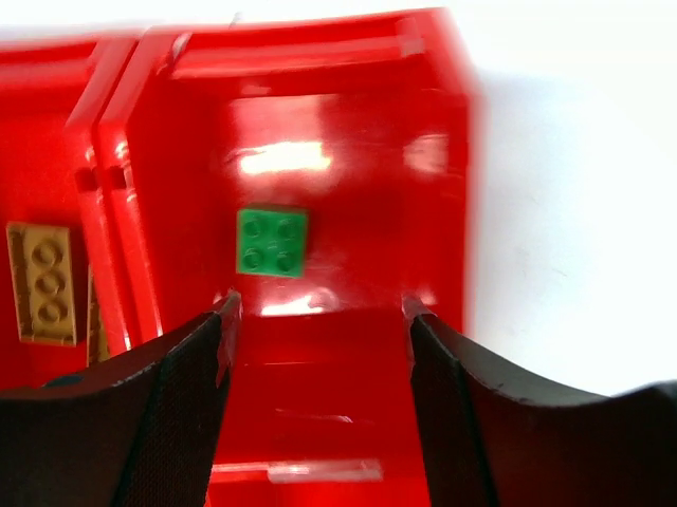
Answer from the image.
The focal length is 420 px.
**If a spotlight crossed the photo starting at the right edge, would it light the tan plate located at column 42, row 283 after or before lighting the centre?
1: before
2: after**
2

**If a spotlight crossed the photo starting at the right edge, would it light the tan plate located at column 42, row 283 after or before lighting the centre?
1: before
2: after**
2

